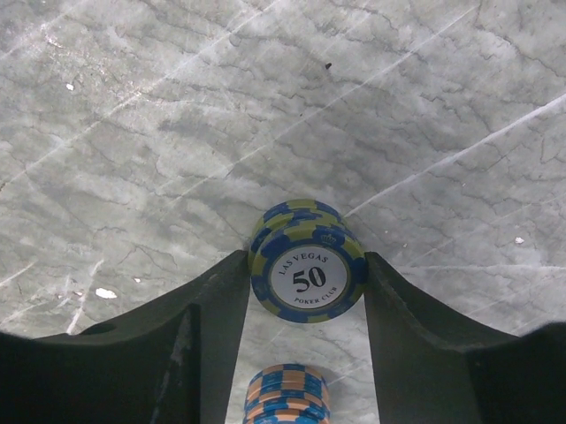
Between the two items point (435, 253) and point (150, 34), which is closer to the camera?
point (150, 34)

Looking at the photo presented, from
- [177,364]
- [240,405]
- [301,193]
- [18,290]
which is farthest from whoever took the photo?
[240,405]

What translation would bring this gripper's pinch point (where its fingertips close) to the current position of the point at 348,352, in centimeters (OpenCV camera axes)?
(2.3, 4.8, 2.9)

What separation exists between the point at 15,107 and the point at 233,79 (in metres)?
0.071

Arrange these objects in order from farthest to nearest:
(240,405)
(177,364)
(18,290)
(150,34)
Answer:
1. (240,405)
2. (18,290)
3. (150,34)
4. (177,364)

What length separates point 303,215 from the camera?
13.3cm

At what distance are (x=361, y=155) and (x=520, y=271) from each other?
0.090 m

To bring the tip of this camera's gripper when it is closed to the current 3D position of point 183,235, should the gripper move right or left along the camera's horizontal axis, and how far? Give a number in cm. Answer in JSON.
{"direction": "left", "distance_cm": 4.6}

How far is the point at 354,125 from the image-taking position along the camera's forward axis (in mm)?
130

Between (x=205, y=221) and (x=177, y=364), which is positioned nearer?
(x=177, y=364)

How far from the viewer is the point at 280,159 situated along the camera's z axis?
13.7cm

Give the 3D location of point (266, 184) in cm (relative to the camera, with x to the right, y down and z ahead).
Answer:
(-0.6, -1.0, 14.1)

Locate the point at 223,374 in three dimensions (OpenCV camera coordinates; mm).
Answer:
(-17, 46, 111)

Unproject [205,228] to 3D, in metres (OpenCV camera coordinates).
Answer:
(-0.029, 0.006, 0.150)

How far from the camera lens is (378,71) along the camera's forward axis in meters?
0.122

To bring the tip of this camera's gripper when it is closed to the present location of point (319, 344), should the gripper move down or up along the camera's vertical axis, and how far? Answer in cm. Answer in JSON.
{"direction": "down", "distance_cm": 4.3}

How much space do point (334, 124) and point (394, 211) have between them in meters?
0.042

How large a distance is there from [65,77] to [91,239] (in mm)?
59

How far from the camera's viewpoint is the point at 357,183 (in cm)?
14.0

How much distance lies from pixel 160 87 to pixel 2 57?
0.047 metres

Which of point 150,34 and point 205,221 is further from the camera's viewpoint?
point 205,221

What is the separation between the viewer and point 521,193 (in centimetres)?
14.0

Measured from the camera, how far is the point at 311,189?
0.464ft

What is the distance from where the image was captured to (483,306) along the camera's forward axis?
16.5 cm

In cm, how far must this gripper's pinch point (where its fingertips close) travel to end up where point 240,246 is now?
2.6

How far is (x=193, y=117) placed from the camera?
131mm

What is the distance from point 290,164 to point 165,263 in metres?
0.065
